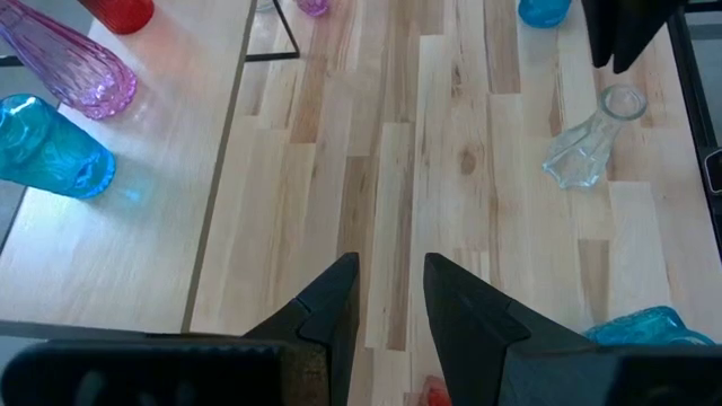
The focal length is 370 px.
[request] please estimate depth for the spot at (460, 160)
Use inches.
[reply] 17.8
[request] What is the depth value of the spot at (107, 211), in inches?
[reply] 13.1
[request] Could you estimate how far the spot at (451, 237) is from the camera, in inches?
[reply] 16.6
